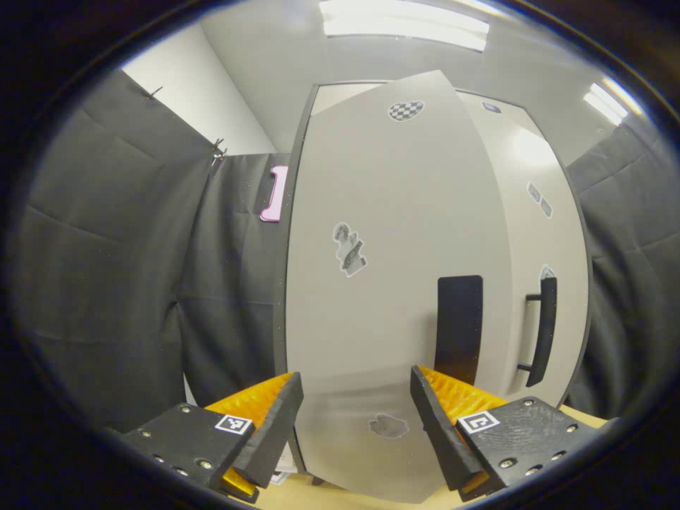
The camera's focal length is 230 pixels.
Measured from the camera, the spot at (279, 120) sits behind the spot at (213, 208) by 52.3 inches.
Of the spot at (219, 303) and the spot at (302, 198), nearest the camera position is the spot at (302, 198).
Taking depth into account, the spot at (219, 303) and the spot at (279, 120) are 102.5 inches apart.
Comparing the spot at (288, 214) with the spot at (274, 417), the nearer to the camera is the spot at (274, 417).
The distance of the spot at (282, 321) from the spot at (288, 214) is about 6.8 inches.
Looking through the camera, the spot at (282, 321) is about 11.5 inches away.
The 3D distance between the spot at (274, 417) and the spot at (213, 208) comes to 43.4 inches.
